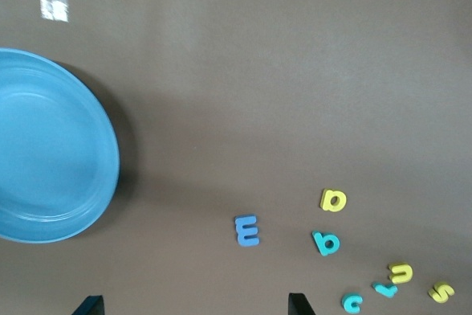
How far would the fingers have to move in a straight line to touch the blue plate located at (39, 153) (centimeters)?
Approximately 26.3 cm.
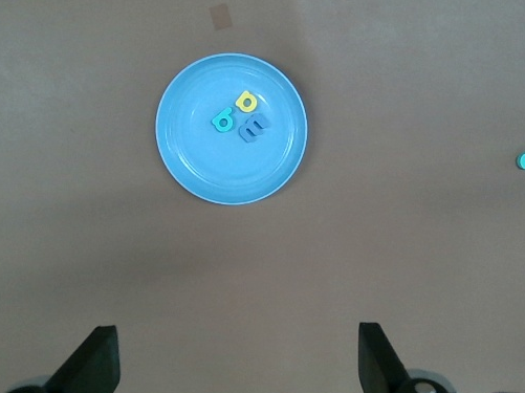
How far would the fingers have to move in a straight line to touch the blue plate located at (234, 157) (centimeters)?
Approximately 40.6 cm.
